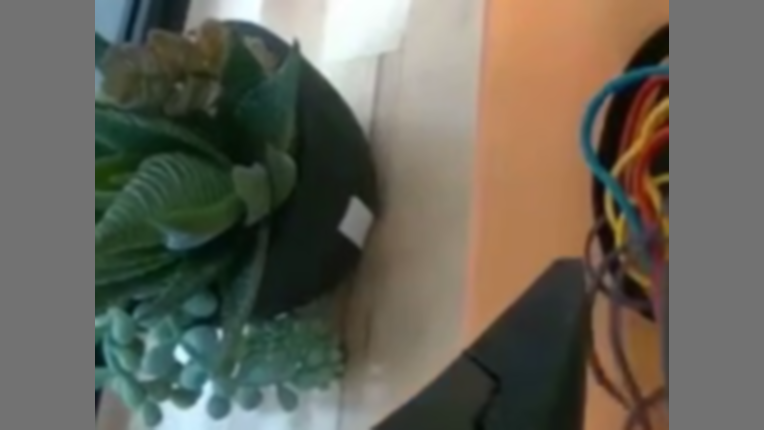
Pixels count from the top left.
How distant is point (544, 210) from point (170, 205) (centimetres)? 9.0 cm
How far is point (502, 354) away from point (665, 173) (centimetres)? 12.7 cm
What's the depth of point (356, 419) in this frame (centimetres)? 26.3 cm
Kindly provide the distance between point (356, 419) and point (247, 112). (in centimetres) 11.1 cm
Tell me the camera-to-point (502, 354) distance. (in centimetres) 7.5 cm
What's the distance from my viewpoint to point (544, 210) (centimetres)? 19.0 cm
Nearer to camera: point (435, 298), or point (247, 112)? point (247, 112)
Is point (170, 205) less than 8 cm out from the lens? no
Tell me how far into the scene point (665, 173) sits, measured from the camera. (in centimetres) 18.4 cm
